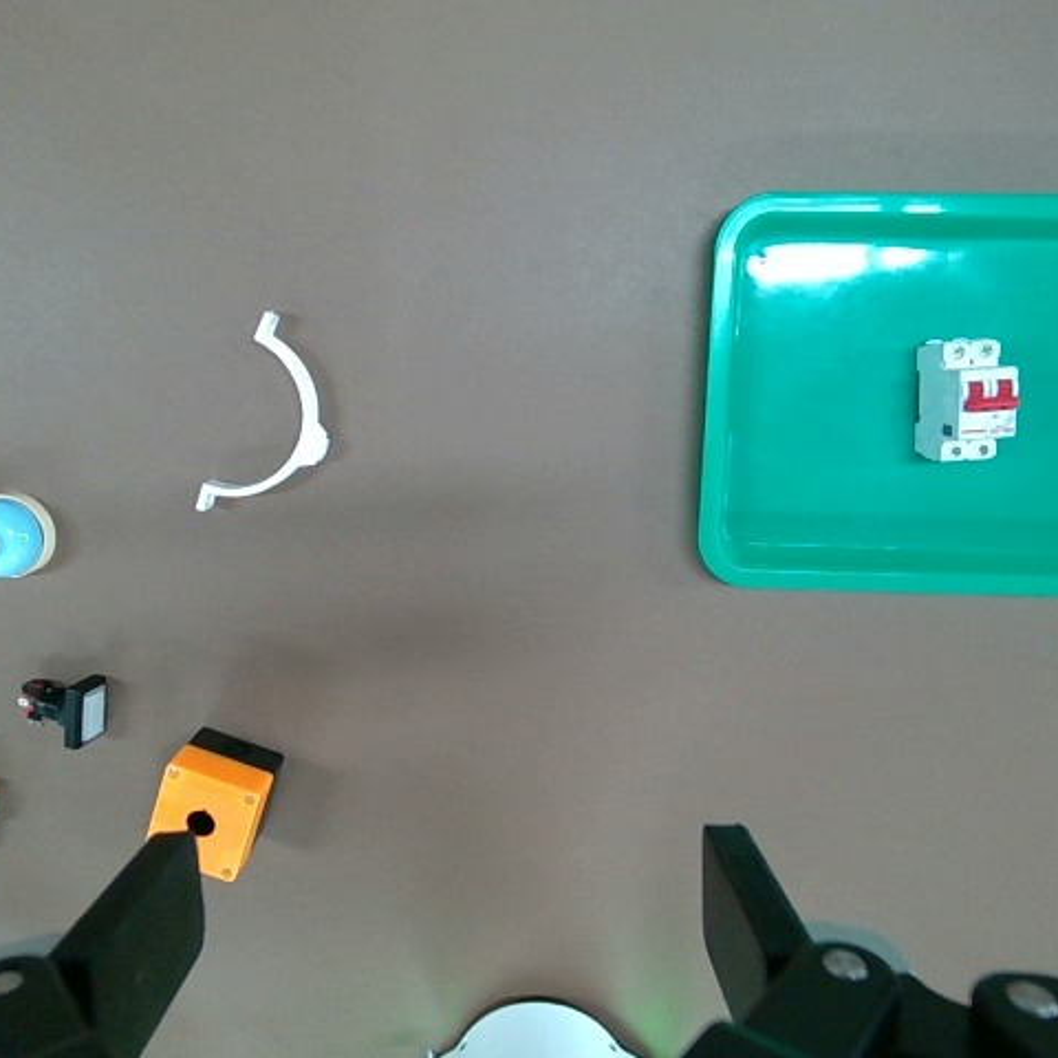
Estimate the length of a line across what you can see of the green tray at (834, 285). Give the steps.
Physical size ≈ 26.5 cm
Edges: (951, 591), (956, 195)
Size in pixels = √((956 - 951)² + (591 - 195)²) = 396 px
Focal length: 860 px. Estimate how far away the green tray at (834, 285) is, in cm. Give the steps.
Depth = focal length × physical size / size in pixels = 860 × 26.5 / 396 = 57.6 cm
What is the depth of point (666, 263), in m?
0.585
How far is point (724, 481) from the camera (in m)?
0.594
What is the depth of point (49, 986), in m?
0.103
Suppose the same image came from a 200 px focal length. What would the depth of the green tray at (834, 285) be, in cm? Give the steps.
Depth = focal length × physical size / size in pixels = 200 × 26.5 / 396 = 13.4 cm
